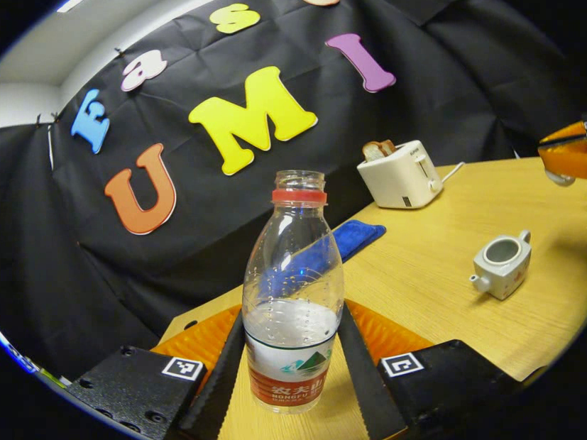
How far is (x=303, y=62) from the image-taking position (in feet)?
1.758

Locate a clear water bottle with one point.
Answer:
[292,292]

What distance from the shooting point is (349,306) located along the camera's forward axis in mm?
132

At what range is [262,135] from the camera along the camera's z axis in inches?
22.62

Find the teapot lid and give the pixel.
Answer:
(554, 177)

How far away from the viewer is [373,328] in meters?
0.103

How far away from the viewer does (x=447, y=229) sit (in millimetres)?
355

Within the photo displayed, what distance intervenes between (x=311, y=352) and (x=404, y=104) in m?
0.770

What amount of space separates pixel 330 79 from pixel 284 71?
142mm

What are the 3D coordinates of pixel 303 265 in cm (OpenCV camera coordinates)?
(0.5, 2.5, 10.5)

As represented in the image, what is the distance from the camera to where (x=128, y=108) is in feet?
1.830

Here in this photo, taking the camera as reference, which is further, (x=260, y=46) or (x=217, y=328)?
(x=260, y=46)

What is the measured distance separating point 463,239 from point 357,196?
14.63 inches

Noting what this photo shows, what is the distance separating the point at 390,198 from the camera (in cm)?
53.1

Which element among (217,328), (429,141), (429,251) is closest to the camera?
(217,328)

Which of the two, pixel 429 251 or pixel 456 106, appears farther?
pixel 456 106

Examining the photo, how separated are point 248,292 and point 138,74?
0.991 meters

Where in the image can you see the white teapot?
(503, 260)

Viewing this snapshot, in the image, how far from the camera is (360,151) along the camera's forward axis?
602 mm

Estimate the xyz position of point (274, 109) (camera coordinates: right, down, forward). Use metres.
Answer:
(-0.055, -0.353, 0.563)
